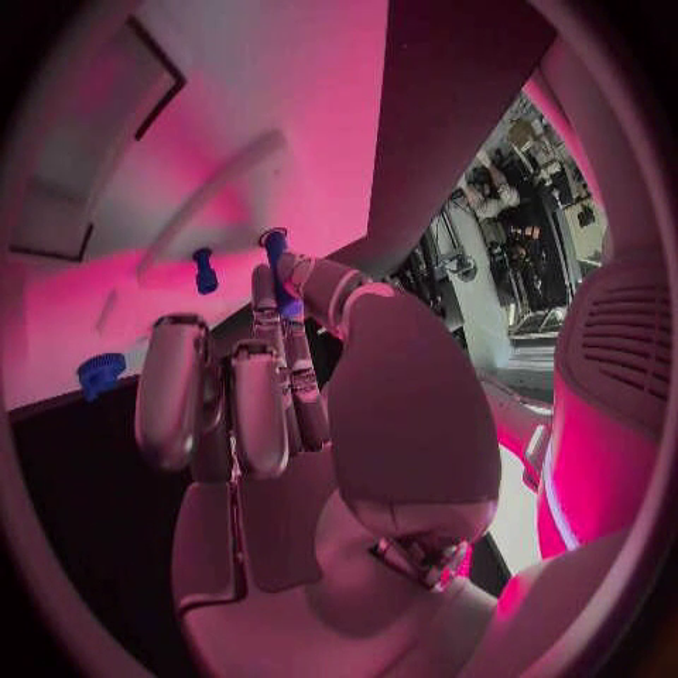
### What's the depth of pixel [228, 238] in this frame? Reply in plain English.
The distance from the camera to pixel [228, 238] is 10.2 centimeters.

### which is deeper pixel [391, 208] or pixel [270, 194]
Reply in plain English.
Of pixel [391, 208] and pixel [270, 194], the one with the larger depth is pixel [391, 208].

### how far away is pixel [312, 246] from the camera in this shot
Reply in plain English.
Pixel [312, 246] lies at roughly 18.2 centimeters from the camera.

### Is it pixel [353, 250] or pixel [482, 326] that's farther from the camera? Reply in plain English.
Comparing pixel [482, 326] and pixel [353, 250], the more distant object is pixel [482, 326].

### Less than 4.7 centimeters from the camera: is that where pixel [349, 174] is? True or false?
false

